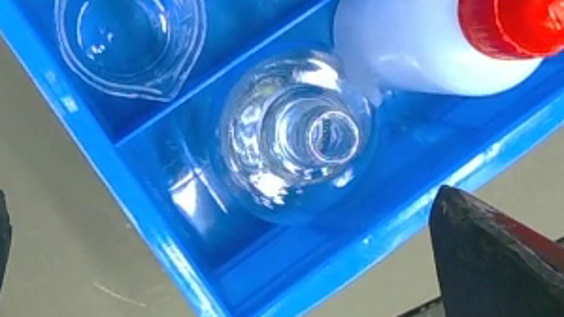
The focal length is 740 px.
### Along the viewing direction, how far away is the small flask near (297,123), in cm?
29.0 centimetres

### What's the grasp width for the small flask near (297,123), in cm?
6.8 centimetres

### Could you estimate how far the red nozzle is from the camera, in cm?
22.0 centimetres

### How far away from the viewer does the white squeeze bottle sit, in cm?
24.2 centimetres

### Q: distance between the red nozzle near (527,4) and the small flask near (297,123), in cm?
10.0 centimetres

